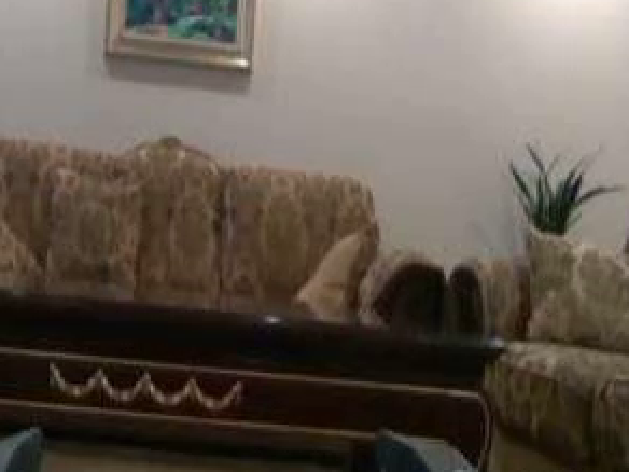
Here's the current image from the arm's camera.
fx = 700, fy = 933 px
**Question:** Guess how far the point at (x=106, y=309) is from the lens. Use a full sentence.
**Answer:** From the viewpoint of this photo, the point at (x=106, y=309) is 1.55 m away.

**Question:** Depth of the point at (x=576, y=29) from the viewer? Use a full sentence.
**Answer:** The camera is separated from the point at (x=576, y=29) by 4.19 m.

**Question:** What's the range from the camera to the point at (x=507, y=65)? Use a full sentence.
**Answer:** The depth of the point at (x=507, y=65) is 4.09 m.

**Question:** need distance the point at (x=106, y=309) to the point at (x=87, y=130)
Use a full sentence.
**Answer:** The Euclidean distance from the point at (x=106, y=309) to the point at (x=87, y=130) measures 2.18 m.

